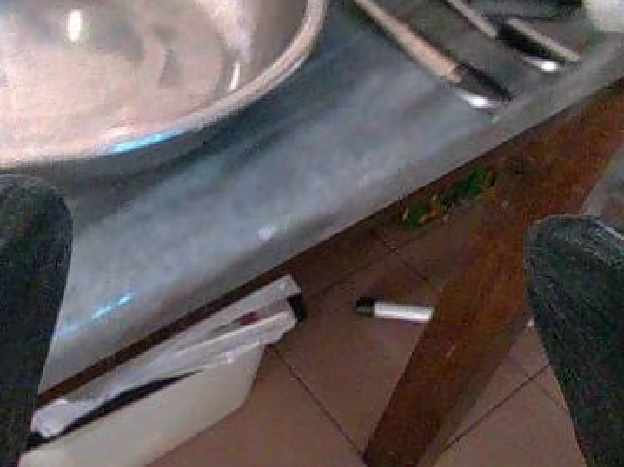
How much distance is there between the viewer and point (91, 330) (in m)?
0.152

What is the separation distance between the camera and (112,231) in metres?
0.166

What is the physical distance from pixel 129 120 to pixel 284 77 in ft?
0.174

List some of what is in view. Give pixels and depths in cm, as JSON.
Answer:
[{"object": "steel bowl", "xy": [21, 30], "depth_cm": 21.0}, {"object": "plastic box", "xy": [159, 401], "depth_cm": 70.1}]

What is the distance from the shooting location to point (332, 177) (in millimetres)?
192

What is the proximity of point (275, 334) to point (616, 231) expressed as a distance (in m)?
0.643

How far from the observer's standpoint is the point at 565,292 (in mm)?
94

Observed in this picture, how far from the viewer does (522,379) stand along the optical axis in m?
1.022

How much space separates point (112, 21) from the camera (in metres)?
0.220

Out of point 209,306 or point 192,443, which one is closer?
point 209,306

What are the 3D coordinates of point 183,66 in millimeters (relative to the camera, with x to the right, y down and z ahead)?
(-40, -52, 211)

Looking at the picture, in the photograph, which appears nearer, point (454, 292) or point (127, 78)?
point (127, 78)

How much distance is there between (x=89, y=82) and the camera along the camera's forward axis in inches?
7.94

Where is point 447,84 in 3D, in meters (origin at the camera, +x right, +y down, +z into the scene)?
(0.042, -0.047, 0.221)

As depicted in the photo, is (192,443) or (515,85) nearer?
(515,85)

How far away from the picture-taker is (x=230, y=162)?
0.618 ft

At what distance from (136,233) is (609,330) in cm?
11.4

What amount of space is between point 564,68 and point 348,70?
0.245 ft
